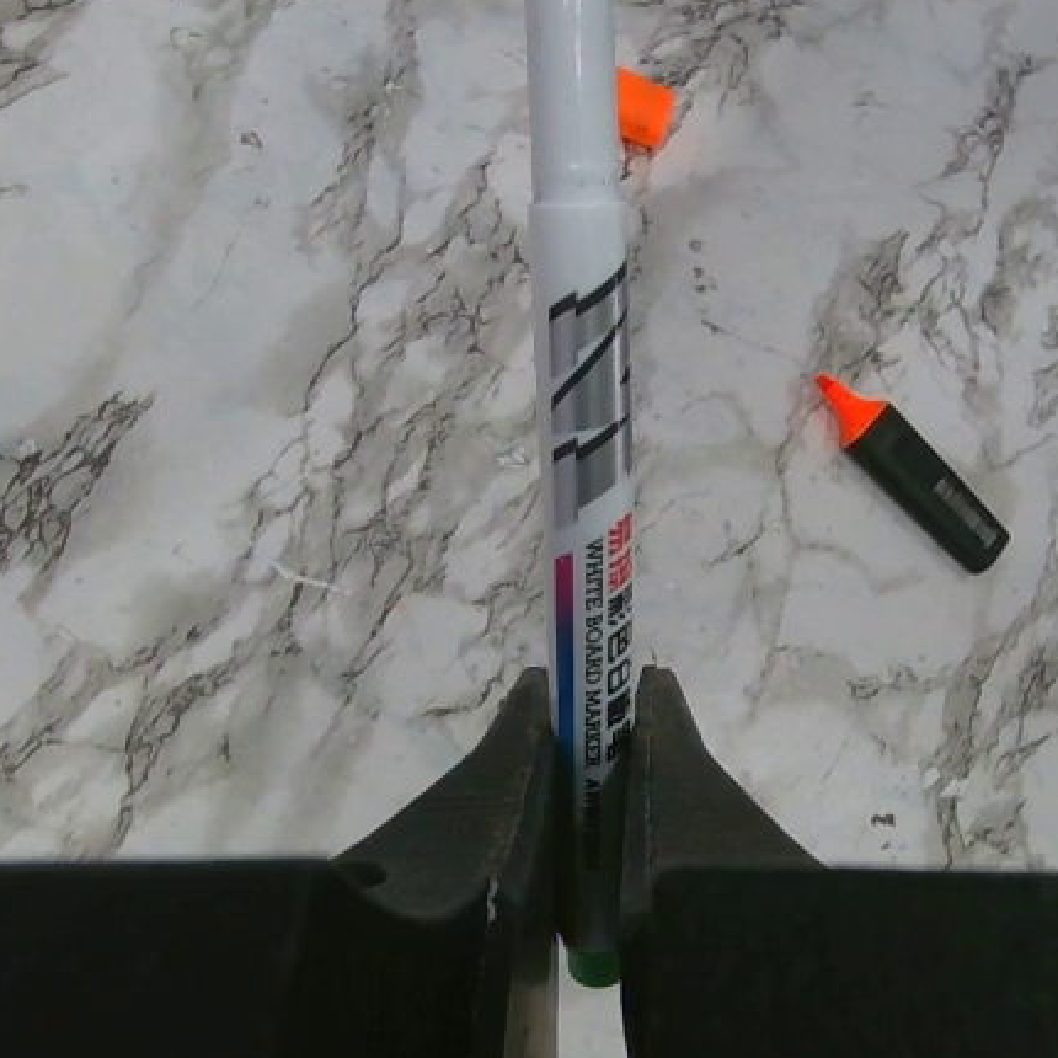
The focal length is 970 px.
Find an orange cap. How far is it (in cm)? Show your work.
Position in the image: (645, 102)
Edge pixels: (645, 79), (645, 146)
Size in pixels = 146 - 79 = 67 px
Actual size ≈ 2.5 cm
Distance from the camera = focal length · actual size / size in pixels = 970 · 2.5 / 67 = 36.2 cm
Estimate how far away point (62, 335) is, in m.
0.300
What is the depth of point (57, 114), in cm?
31.7
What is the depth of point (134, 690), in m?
0.281
